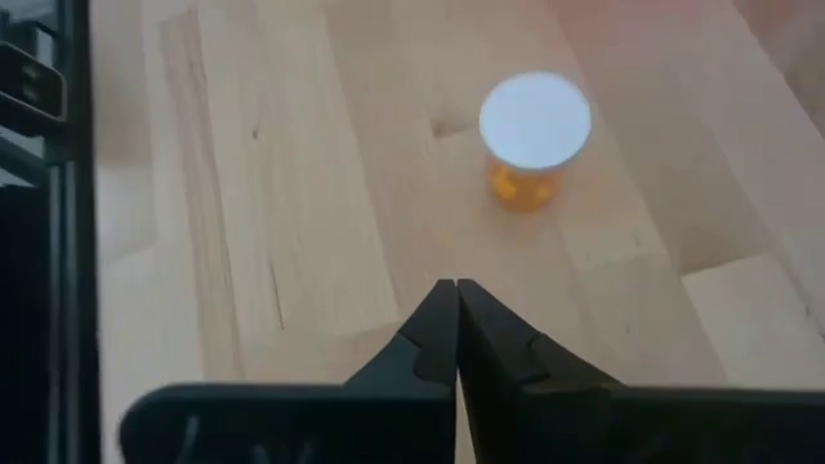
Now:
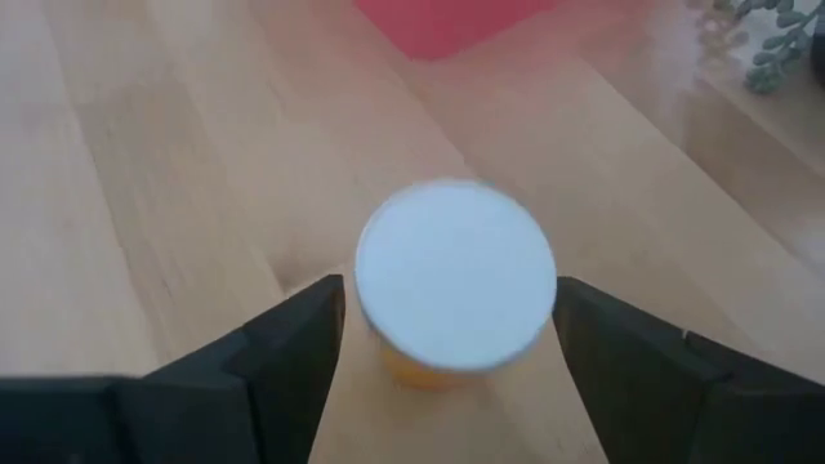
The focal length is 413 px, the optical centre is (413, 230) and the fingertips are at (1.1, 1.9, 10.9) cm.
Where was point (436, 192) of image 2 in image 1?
[531, 81]
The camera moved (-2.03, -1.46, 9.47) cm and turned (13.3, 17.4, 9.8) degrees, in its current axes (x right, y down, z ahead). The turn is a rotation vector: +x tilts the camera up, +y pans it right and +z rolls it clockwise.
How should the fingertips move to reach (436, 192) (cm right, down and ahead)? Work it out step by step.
Same point in image 1: (531, 81)
Lens distortion: small
Without the rotation = (531, 81) rotated by (-13.3, -17.4, -9.8) degrees = (383, 180)
Parallax in x = 383 − 436 = -53 px
Pixels from centre = 383 − 413 = -30 px
Depth = (focal length × move right − pixels from centre × move ahead) ÷ parallax = (413 × (-2.03) − (-30) × 9.47) ÷ (-53) = (-838.39 − (-284.1)) ÷ (-53) = -554.29 ÷ (-53) = 10.5 cm
Right of the camera = (x − centre x) × depth ÷ focal length = (436 − 413) × 10.5 ÷ 413 = 0.6 cm
Down from the camera = (y − centre y) × depth ÷ focal length = (192 − 230) × 10.5 ÷ 413 = -1.0 cm
From the fingertips = (right, down, depth) − fingertips = (0.6, -1.0, 10.5) − (1.1, 1.9, 10.9) = (-0.5, -2.9, -0.4) cm
If I closed now, would that point be between the fingertips? no
